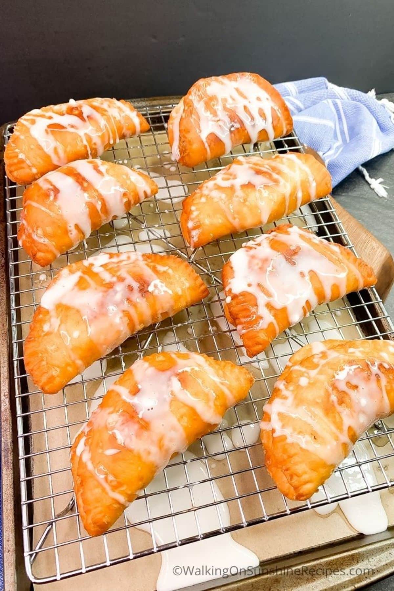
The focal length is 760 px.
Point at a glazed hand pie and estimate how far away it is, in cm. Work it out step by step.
Pixel: (147, 428)
Edges: (78, 508), (216, 361)
Span in pixels = √((216 − 78)² + (508 − 361)²) = 202 px
Real span ≈ 12.8 cm
Depth = focal length × real span / span in pixels = 760 × 12.8 / 202 = 48.2 cm
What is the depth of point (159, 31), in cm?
66.6
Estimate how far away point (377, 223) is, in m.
0.674
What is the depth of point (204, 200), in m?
0.580
